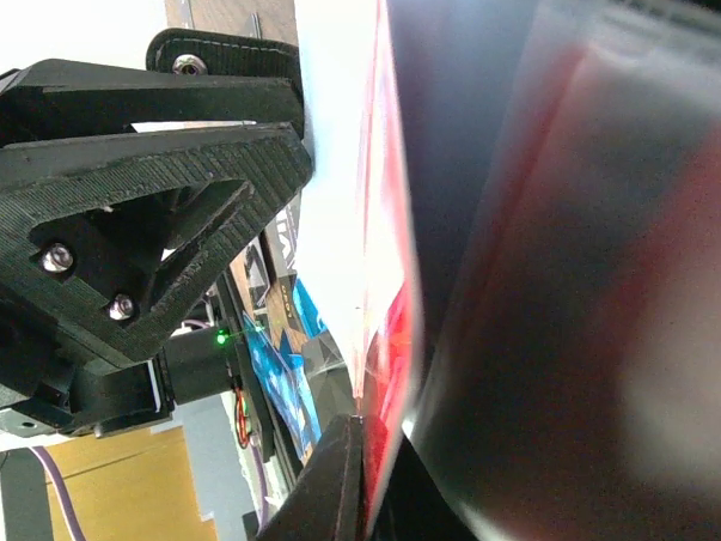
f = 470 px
1. What distance separates the spot at pixel (444, 107) from the camera? A rough figure will do.
0.08 meters
2. The spot at pixel (61, 391) is how far from the camera? A rough figure will do.
0.13 meters
3. What's the depth of the spot at pixel (338, 511) in this frame? A rough figure will do.
0.06 meters
4. How far is the spot at pixel (22, 322) from me, looking through this camera? A rough figure will do.
0.12 meters
